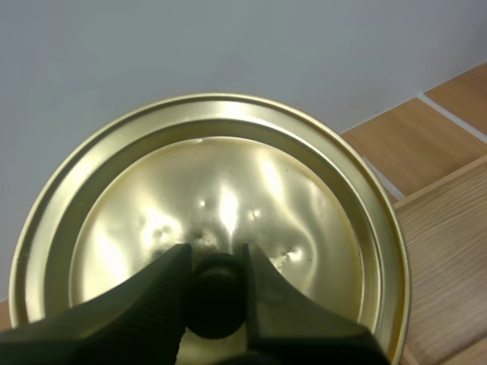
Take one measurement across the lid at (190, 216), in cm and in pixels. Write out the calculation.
Physical span: about 16.5 cm
Edge pixels: (36, 201), (401, 237)
Apparent span = sqrt((401 - 36)^2 + (237 - 201)^2) = 367 px
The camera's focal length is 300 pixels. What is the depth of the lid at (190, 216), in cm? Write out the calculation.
Distance from the camera = focal length * physical span / apparent span = 300 * 16.5 / 367 = 13.5 cm
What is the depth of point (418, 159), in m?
0.426
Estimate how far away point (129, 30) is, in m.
0.239
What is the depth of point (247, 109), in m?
0.142
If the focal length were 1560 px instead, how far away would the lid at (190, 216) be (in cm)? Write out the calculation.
Distance from the camera = focal length * physical span / apparent span = 1560 * 16.5 / 367 = 70.1 cm
